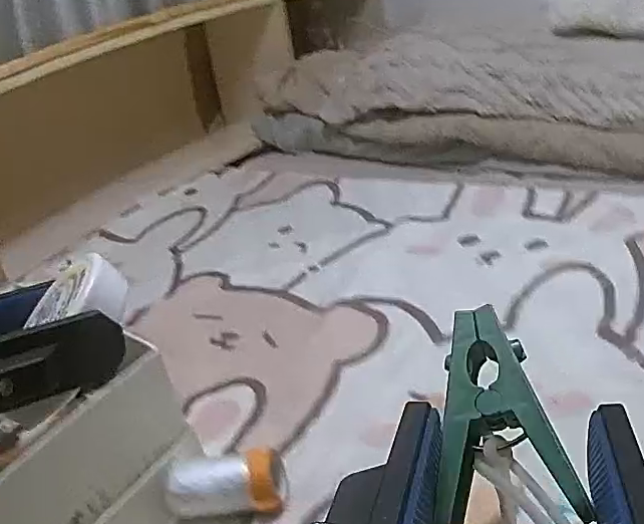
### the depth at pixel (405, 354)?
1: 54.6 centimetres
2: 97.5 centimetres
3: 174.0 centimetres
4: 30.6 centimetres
1

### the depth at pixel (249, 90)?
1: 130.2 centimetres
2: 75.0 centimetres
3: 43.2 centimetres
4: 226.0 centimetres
1

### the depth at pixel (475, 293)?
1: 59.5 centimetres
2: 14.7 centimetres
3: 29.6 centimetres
1

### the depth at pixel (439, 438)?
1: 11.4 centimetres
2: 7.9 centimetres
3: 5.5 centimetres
1

